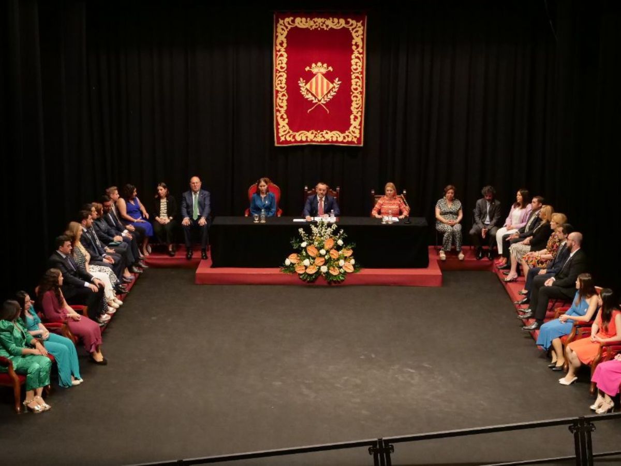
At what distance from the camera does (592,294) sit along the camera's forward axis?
24.6 ft

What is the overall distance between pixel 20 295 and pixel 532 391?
13.2 ft

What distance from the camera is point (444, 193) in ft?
38.1

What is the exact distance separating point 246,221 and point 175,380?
3.46 metres

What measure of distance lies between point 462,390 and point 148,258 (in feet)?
16.3

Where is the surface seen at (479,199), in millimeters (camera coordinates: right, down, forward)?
(2154, -431, 11680)

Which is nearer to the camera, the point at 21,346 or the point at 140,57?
the point at 21,346

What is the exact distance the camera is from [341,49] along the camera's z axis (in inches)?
460

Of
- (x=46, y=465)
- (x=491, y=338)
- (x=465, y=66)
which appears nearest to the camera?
(x=46, y=465)

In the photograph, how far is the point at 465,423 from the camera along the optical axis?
21.8 ft

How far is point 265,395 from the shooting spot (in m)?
7.12

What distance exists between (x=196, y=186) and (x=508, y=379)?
500cm

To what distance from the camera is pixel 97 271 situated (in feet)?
29.7

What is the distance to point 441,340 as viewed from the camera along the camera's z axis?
8383 millimetres

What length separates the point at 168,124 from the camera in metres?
11.9

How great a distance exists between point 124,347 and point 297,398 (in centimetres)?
195

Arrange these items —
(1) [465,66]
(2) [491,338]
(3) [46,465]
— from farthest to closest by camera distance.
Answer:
(1) [465,66]
(2) [491,338]
(3) [46,465]

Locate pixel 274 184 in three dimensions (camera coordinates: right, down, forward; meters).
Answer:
(-0.46, -0.62, 11.69)

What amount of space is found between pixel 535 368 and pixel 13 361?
4.17m

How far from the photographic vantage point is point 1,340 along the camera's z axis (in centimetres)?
667

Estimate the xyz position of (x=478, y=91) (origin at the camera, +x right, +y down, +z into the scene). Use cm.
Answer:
(213, -179, 1166)

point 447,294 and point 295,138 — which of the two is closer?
point 447,294
